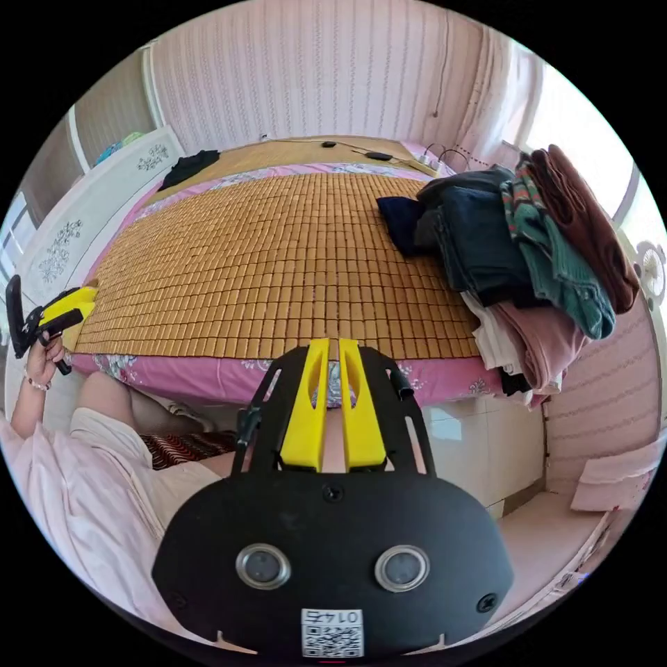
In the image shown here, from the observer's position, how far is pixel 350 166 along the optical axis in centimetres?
74.6

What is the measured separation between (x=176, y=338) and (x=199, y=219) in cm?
54.1

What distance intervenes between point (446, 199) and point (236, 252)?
21.58 inches

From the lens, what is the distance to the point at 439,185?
38.1 cm

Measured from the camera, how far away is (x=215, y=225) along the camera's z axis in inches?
21.48

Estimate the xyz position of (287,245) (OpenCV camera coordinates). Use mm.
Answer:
(-131, -254, 476)

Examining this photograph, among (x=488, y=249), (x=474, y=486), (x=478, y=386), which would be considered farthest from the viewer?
(x=474, y=486)

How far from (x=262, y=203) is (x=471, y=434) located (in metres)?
1.385

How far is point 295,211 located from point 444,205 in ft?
1.489

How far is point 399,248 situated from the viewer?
0.459 meters

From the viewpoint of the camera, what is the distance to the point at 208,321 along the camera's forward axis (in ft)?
1.275

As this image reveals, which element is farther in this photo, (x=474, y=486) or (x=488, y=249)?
(x=474, y=486)

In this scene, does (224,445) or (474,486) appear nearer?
(224,445)

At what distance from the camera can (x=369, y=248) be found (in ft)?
1.548

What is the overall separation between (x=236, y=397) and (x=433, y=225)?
1.961 ft

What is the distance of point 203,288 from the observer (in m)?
0.427

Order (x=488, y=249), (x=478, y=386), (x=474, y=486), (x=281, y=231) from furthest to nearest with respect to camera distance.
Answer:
(x=474, y=486)
(x=281, y=231)
(x=478, y=386)
(x=488, y=249)

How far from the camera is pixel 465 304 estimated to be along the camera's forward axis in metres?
0.402

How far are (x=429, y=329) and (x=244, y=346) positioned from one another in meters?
0.378

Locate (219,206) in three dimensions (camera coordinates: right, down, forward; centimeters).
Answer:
(-48.1, -55.6, 60.6)

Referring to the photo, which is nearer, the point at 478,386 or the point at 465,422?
the point at 478,386

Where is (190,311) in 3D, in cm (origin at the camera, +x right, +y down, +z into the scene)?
(-36.1, -7.2, 40.0)

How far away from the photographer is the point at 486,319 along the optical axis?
326 mm
